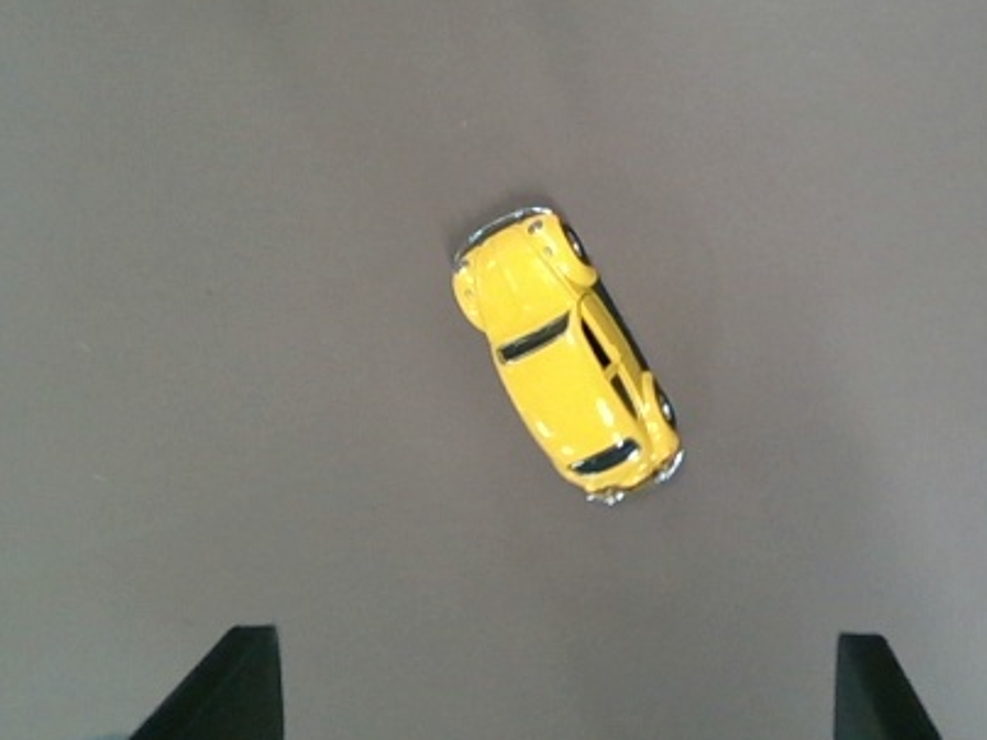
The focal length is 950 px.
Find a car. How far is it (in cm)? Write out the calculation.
Position in the image: (565, 382)
Endpoints: (491, 224), (639, 488)
Size in pixels = sqrt((639 - 491)^2 + (488 - 224)^2) = 303 px
Physical size ≈ 10.9 cm
Depth = focal length * physical size / size in pixels = 950 * 10.9 / 303 = 34.2 cm
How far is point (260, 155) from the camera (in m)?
0.352
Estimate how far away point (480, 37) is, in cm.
33.1
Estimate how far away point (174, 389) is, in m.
0.380
